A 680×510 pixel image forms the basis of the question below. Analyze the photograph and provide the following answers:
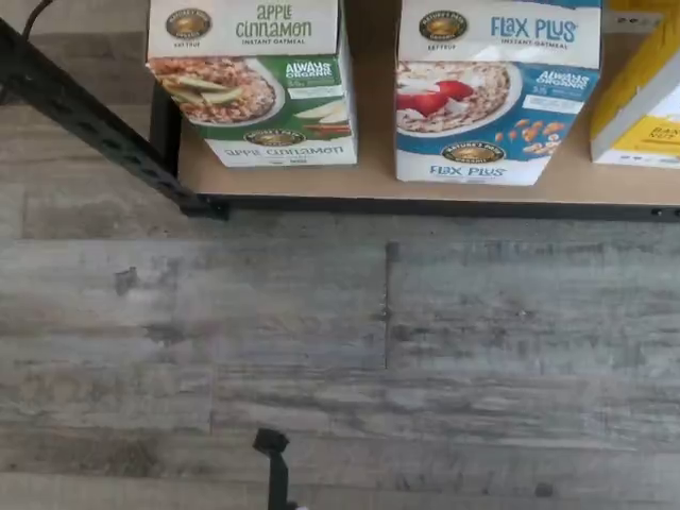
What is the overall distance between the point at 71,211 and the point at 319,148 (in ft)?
1.05

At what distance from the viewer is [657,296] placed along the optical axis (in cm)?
63.6

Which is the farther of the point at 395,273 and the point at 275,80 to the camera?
the point at 395,273

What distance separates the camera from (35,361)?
26.95 inches

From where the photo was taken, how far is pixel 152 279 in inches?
26.96

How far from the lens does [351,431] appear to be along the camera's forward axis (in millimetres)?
645

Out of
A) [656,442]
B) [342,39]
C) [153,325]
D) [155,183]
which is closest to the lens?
[342,39]

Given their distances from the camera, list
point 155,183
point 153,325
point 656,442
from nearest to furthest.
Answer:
point 155,183
point 656,442
point 153,325

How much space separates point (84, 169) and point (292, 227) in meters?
0.24

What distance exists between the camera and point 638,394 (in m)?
0.62

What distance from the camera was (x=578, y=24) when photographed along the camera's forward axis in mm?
391

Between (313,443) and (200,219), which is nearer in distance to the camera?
(313,443)

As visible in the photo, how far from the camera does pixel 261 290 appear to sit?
26.47 inches

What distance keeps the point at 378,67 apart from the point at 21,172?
0.41 meters

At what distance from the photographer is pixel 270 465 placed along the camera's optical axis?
64.9cm

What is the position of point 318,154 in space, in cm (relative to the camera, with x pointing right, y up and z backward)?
(-2.7, 9.9, -56.3)

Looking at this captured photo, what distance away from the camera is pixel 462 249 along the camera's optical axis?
0.66 metres

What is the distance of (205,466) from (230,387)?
8.3 cm

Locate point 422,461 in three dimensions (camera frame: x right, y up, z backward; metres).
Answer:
(0.072, -0.192, -0.635)

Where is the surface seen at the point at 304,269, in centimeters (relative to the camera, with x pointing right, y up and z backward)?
(-4.7, -0.3, -67.1)

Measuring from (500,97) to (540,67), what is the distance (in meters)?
0.04

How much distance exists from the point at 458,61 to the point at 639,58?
0.17 metres

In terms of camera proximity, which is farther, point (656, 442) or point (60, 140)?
point (60, 140)
